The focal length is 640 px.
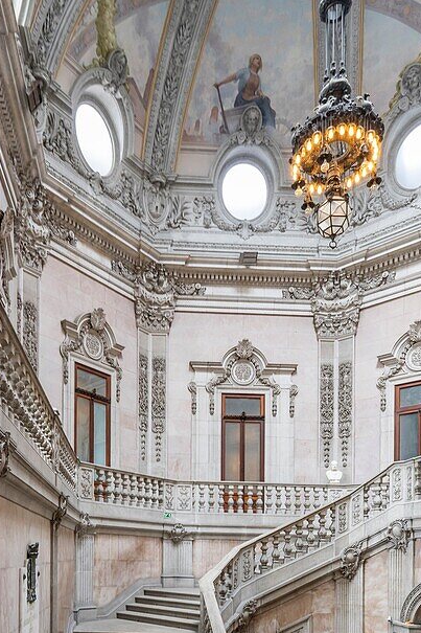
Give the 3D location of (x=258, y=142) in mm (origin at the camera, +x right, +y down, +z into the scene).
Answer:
(1335, -4620, 18149)

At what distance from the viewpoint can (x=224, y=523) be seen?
13.7 m

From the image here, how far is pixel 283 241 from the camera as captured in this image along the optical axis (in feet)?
57.3

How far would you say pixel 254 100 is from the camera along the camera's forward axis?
18.1 meters

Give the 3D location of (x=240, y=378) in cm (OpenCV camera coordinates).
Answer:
(79, 163, 1648)

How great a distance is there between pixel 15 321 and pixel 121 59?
7.58 m

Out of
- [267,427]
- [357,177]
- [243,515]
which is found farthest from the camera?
[267,427]

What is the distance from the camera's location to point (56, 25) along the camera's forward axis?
14396 millimetres

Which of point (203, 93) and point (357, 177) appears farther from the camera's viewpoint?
point (203, 93)

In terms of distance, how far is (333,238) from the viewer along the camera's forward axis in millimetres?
10035

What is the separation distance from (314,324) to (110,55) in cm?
805

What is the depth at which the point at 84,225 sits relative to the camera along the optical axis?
49.5ft

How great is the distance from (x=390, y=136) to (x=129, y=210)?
6.97 m

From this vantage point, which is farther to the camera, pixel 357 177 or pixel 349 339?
pixel 349 339

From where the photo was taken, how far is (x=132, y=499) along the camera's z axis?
1303 centimetres

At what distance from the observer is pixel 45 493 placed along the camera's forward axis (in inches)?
272

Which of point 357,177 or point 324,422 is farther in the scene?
point 324,422

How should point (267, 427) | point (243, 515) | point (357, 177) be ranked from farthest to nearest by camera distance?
point (267, 427) > point (243, 515) > point (357, 177)

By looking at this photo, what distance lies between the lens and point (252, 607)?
1049cm

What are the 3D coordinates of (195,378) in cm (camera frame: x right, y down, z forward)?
(-37, 162, 1640)

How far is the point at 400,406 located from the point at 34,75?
1063cm

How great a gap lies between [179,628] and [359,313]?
9.15m

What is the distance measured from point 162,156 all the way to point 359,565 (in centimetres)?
1182
